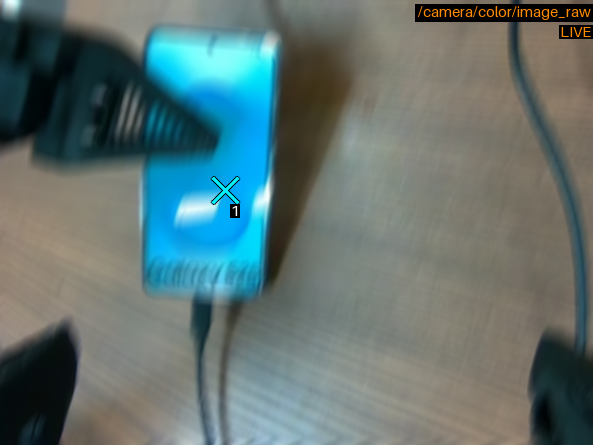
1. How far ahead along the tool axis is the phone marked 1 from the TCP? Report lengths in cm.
16.0 centimeters
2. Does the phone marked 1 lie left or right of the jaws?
left
